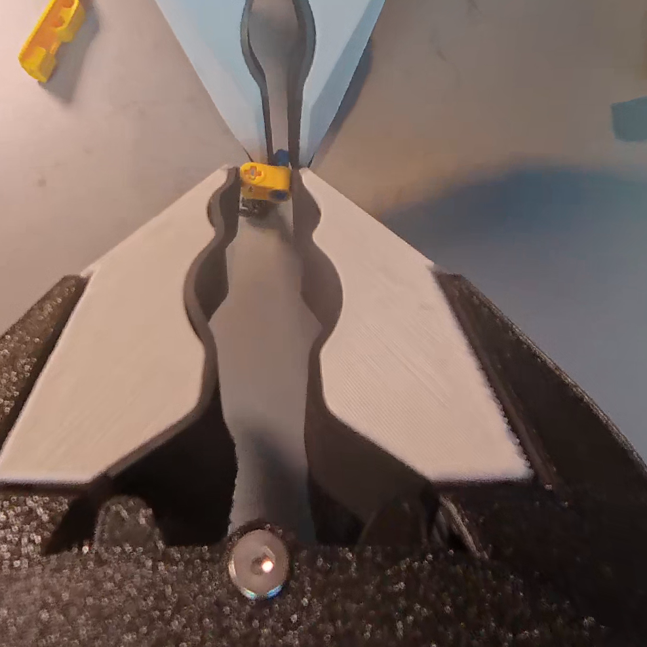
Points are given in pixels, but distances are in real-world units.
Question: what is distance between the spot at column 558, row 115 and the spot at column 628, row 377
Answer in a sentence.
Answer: The vector from the spot at column 558, row 115 to the spot at column 628, row 377 has a length of 3.3 inches.

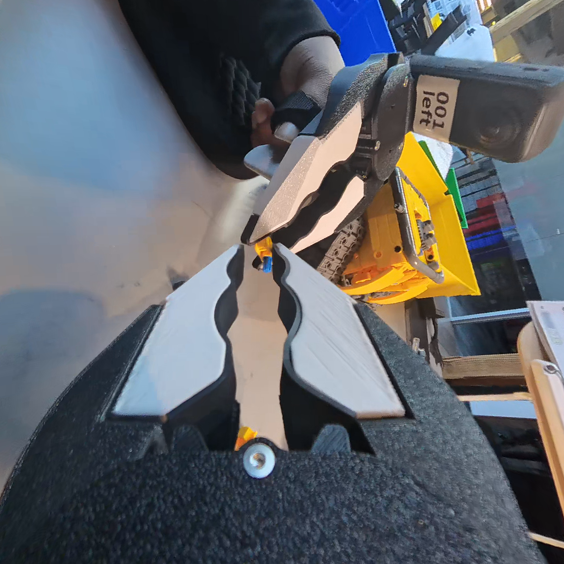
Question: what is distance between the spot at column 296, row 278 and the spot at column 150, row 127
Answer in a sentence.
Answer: The vector from the spot at column 296, row 278 to the spot at column 150, row 127 has a length of 7.1 inches.

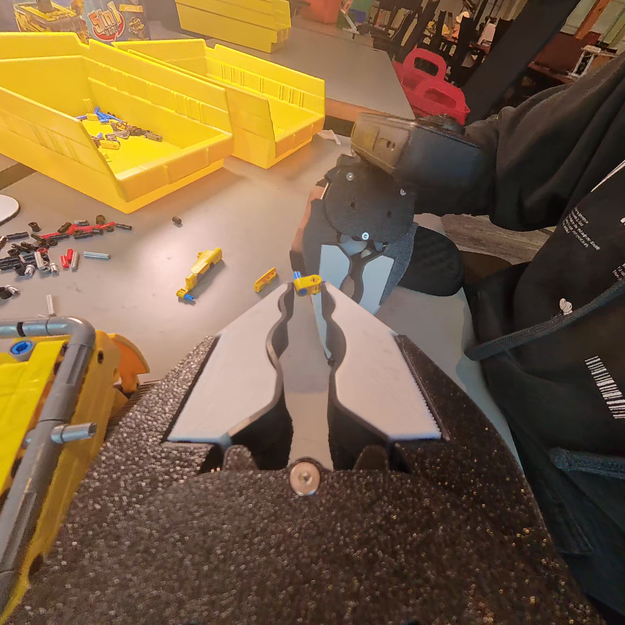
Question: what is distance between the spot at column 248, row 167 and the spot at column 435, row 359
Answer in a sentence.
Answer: The vector from the spot at column 248, row 167 to the spot at column 435, row 359 has a length of 16.5 inches.

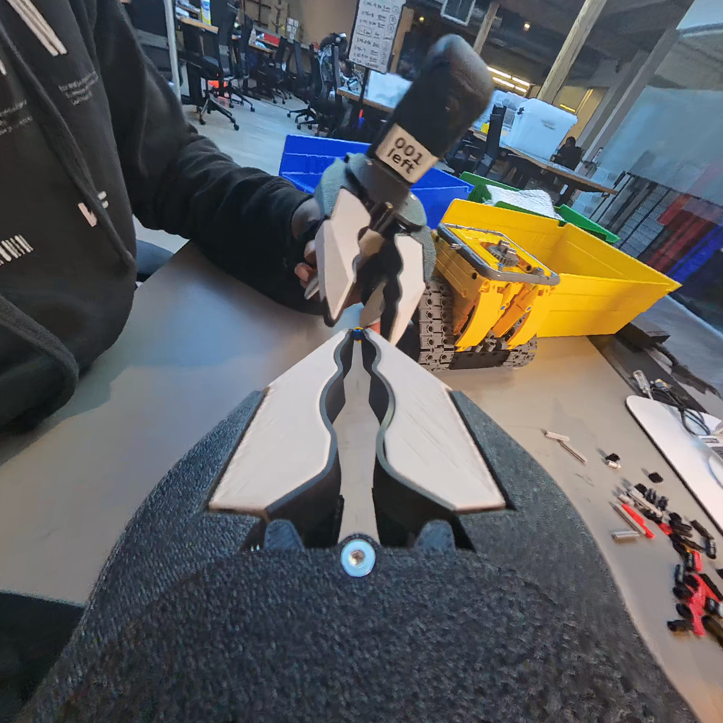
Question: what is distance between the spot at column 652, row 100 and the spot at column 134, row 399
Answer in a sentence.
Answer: The vector from the spot at column 652, row 100 to the spot at column 134, row 399 has a length of 267.2 inches.

